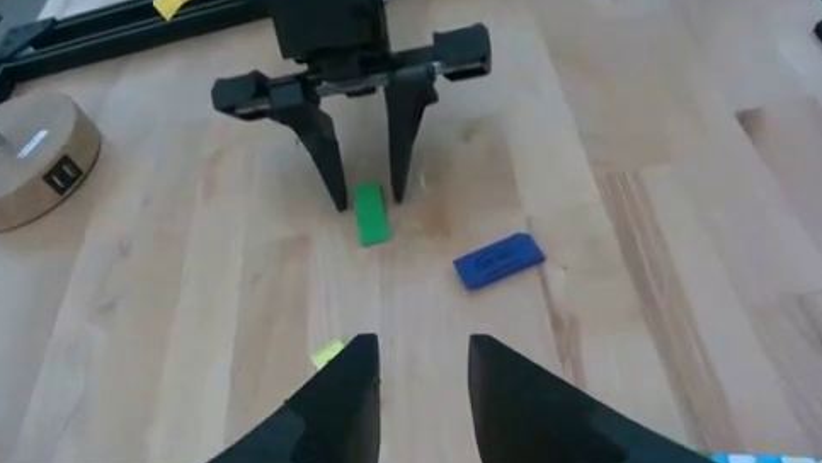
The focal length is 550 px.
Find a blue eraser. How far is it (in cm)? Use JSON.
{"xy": [513, 254], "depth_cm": 31.9}
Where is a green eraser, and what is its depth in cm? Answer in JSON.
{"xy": [373, 223], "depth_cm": 36.2}
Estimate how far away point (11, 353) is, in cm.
37.9
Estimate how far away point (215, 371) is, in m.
0.331
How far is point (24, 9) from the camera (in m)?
2.808
